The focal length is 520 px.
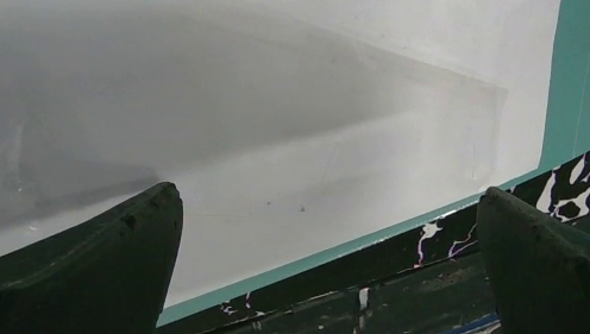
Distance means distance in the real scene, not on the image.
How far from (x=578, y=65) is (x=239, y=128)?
0.132 m

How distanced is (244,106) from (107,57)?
4.0 centimetres

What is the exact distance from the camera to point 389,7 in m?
0.148

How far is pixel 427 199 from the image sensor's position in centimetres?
20.7

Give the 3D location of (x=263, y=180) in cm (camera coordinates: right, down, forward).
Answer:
(-1.0, 0.4, 17.5)

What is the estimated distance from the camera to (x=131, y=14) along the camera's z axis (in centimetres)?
12.9

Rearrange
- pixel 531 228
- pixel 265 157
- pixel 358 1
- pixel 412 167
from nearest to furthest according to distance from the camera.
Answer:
pixel 531 228 → pixel 358 1 → pixel 265 157 → pixel 412 167

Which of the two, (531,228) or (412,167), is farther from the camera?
(412,167)

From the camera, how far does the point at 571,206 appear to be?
0.249 meters

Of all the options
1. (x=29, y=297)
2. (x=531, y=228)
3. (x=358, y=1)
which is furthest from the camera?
(x=358, y=1)

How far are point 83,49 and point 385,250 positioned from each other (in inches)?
5.73

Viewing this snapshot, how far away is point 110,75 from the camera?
0.450 feet

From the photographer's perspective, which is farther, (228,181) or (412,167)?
(412,167)

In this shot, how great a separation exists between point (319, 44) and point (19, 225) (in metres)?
0.103

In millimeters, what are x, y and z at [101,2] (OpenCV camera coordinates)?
(-46, -40, 126)

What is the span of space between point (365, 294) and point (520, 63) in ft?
0.409

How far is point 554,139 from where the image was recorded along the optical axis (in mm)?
210

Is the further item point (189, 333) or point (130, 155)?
point (189, 333)

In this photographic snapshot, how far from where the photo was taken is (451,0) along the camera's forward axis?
0.502 feet

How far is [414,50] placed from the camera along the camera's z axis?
160 mm

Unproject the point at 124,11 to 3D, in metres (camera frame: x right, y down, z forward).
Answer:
(-0.042, -0.039, 0.128)

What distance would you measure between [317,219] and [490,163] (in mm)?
76

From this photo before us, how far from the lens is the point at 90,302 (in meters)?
0.100
